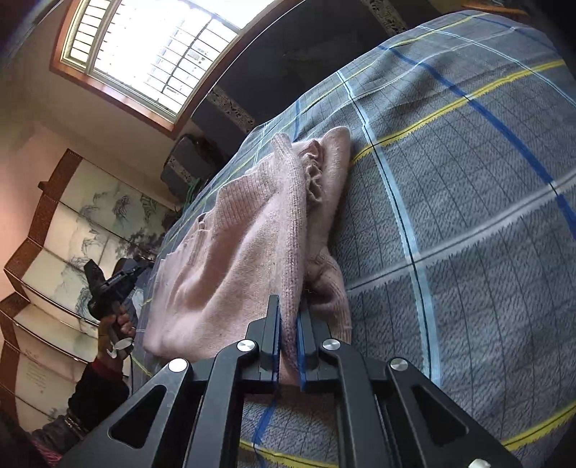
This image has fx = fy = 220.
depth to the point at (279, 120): 40 cm
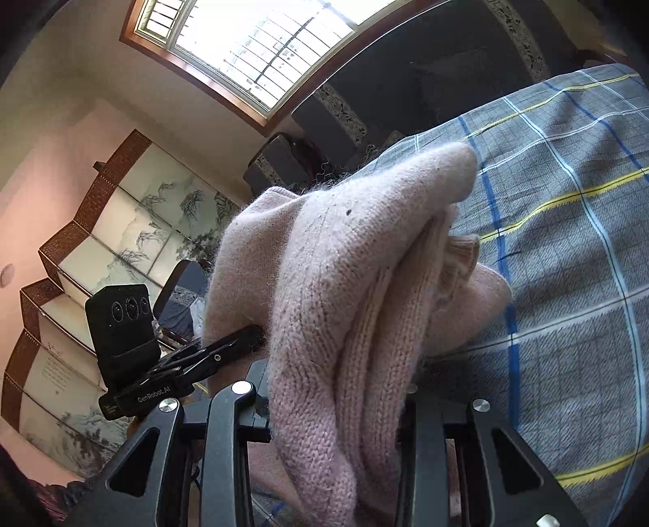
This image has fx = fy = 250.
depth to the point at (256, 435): 6 cm
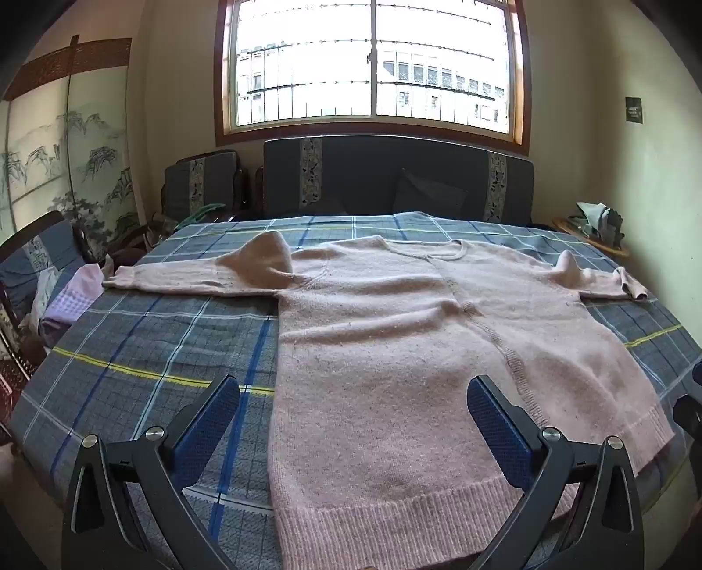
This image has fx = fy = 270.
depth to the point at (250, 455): 17 cm
